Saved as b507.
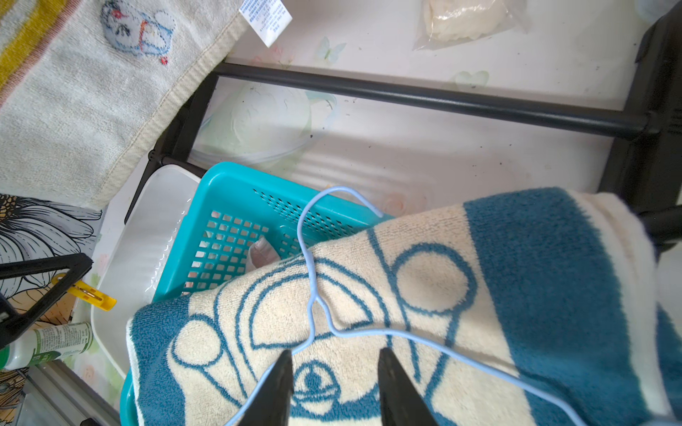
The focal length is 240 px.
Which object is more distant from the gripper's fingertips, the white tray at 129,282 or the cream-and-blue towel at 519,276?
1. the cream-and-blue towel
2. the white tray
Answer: 2
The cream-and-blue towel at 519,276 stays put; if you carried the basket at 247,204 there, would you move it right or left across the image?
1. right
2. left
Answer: 1
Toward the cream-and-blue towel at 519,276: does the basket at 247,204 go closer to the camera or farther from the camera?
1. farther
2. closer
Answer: 2
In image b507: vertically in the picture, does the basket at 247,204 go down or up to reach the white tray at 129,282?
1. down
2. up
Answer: 1
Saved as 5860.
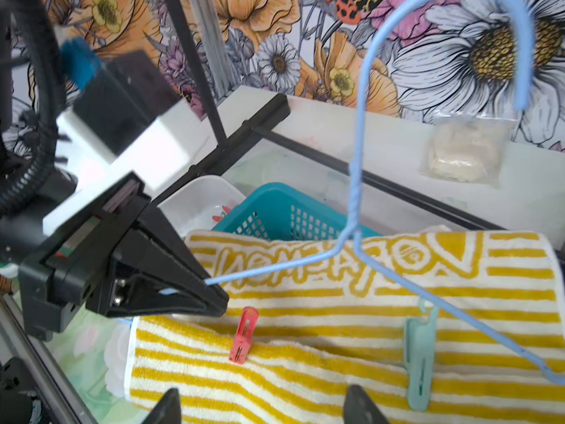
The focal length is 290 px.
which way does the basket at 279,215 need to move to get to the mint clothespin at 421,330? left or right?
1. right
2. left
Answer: 1
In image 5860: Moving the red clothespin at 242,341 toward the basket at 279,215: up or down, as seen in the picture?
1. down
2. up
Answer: 2
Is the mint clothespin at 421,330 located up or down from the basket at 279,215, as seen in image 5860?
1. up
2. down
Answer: 2
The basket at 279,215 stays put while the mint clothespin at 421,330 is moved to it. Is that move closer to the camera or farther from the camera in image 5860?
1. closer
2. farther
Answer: 2
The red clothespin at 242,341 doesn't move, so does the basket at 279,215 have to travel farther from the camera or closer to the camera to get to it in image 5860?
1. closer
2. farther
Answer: 1
